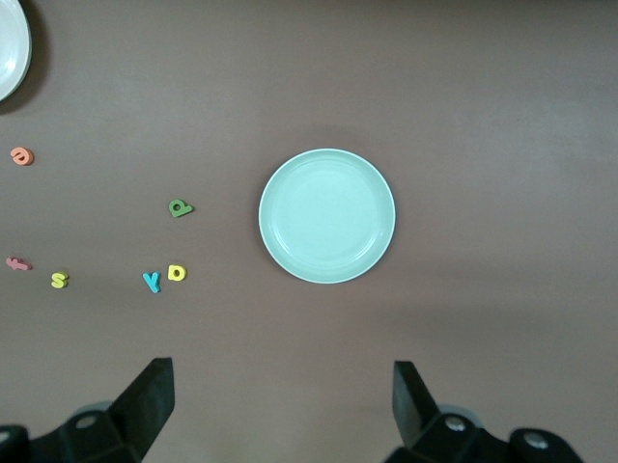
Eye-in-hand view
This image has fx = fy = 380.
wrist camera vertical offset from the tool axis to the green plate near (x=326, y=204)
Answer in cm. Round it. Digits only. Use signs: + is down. -6
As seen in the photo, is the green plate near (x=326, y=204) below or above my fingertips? above
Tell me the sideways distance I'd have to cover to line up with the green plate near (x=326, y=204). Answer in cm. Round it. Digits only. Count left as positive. -4
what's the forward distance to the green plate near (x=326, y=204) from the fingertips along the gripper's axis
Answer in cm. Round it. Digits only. 40
